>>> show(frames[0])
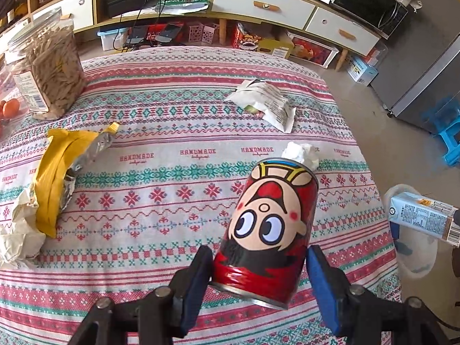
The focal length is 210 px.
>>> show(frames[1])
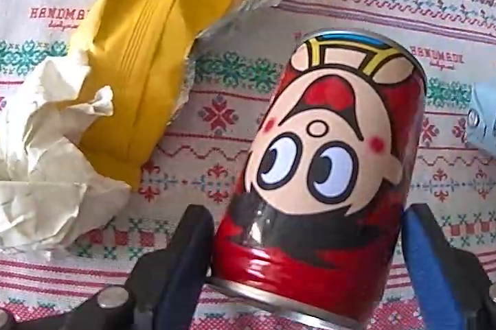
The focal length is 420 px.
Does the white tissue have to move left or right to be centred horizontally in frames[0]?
left
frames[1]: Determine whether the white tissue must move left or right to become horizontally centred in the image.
right
